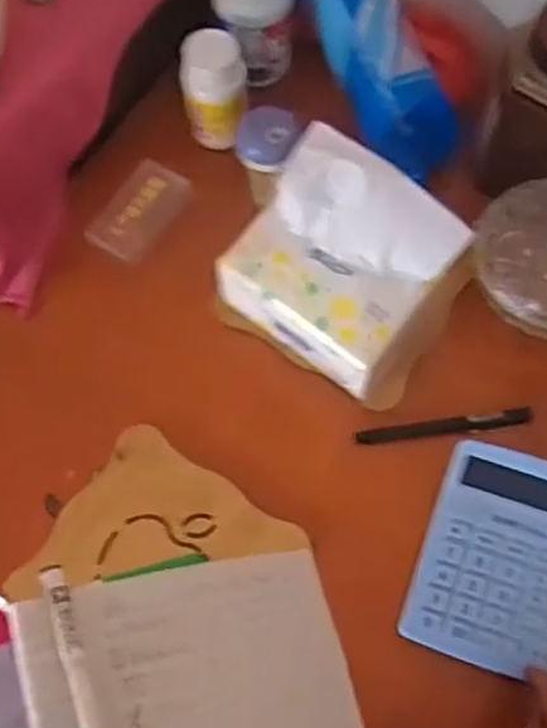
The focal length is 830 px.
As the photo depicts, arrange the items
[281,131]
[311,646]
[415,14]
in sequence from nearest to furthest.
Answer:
[311,646]
[281,131]
[415,14]

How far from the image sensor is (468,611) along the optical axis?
0.560 meters

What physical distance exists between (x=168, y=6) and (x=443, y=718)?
59.8 cm

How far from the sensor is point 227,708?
0.395m

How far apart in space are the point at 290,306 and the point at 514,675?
29.6 centimetres

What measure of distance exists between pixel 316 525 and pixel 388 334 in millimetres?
172

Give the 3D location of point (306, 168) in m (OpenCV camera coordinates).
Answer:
(0.022, -0.129, 0.563)

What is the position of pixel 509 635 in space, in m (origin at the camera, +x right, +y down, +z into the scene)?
(0.162, 0.186, 0.550)

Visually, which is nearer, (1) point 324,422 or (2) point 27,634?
(2) point 27,634

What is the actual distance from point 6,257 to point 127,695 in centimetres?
39.2

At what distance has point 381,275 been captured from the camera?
57.5 centimetres

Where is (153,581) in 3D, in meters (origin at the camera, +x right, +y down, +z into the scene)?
(-0.061, 0.110, 0.413)

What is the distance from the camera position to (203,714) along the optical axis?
0.390 meters

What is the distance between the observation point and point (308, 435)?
0.649m

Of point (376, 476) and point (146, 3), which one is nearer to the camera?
point (376, 476)

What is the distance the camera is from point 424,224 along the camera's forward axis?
0.562 m

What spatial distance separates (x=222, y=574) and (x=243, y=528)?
0.561 ft

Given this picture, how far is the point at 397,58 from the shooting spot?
0.639m

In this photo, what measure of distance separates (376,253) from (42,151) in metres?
0.278

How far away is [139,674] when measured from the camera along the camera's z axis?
15.34 inches

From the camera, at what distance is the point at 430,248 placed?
0.565 m

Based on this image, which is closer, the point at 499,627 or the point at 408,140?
the point at 499,627

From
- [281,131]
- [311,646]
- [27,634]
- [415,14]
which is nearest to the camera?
[27,634]
